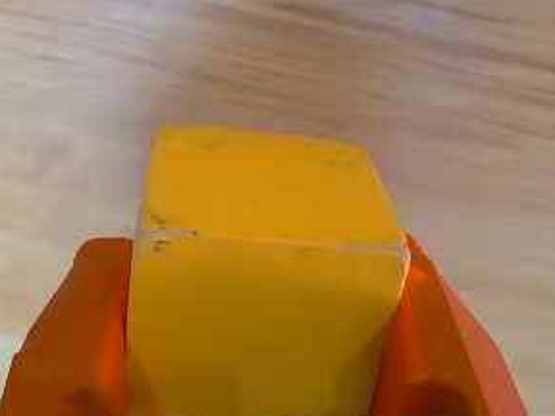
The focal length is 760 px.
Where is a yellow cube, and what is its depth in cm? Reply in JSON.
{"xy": [270, 266], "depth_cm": 11.8}
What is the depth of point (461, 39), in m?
0.157
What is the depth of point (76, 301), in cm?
12.5
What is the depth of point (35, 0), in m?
0.157
